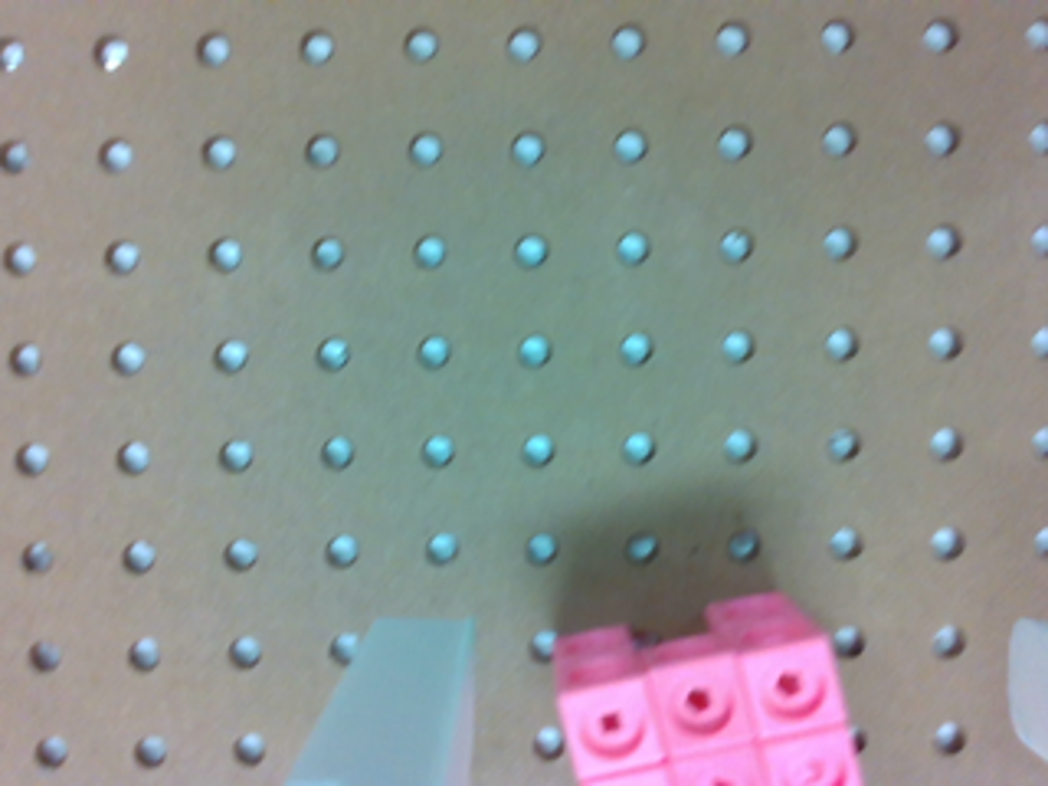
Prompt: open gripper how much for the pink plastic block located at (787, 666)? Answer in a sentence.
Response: The width across the pink plastic block located at (787, 666) works out to 1.9 centimetres.

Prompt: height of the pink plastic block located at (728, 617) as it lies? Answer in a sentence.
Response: The pink plastic block located at (728, 617) rises 2.1 centimetres from the table.

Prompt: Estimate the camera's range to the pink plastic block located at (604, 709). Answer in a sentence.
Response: In this image, the depth of the pink plastic block located at (604, 709) is roughly 21.5 centimetres.

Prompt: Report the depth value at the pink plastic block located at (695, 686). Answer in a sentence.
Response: Relative to the camera, the pink plastic block located at (695, 686) sits at a depth of 21.5 centimetres.

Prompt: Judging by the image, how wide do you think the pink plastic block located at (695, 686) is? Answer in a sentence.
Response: Side to side, the width of the pink plastic block located at (695, 686) is about 1.9 centimetres.

